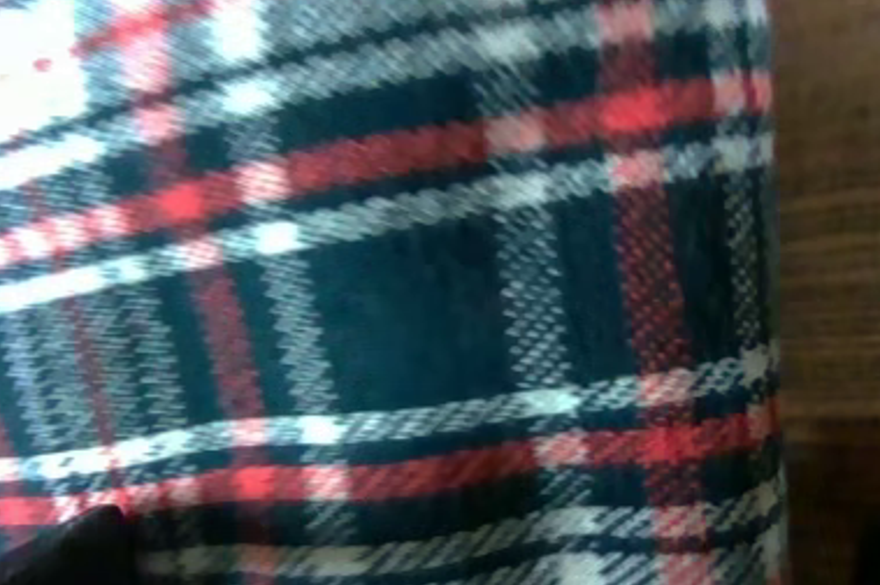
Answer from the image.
In the wrist camera image, the vertical offset of the plaid shirt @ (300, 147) from the gripper's pointing line is 5.0 centimetres up.
Measured against the claw, the plaid shirt lies left.
